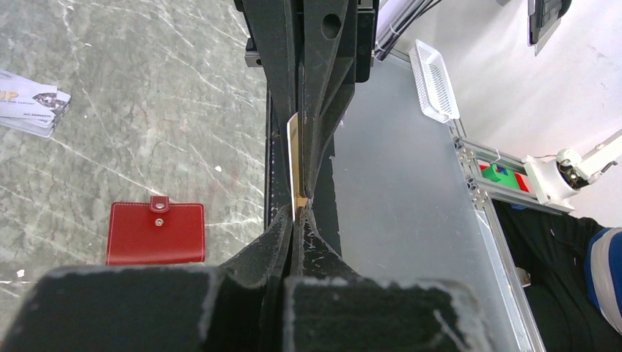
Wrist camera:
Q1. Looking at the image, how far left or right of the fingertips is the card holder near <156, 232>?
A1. 0.177m to the left

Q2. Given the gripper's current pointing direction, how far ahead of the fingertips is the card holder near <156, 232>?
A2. 0.103m

